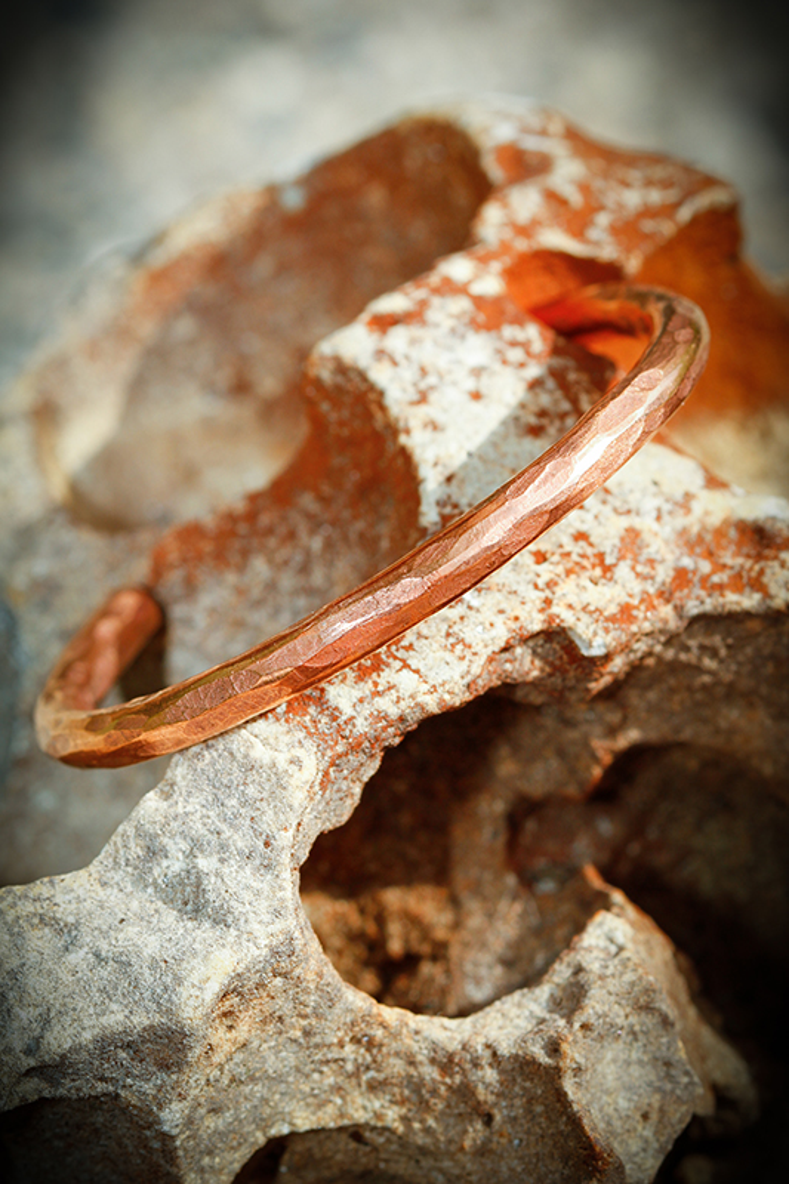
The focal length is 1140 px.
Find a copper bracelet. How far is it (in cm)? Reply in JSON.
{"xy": [385, 588], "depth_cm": 9.3}
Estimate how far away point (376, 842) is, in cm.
12.7
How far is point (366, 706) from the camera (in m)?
0.100
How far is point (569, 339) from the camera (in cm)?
12.0
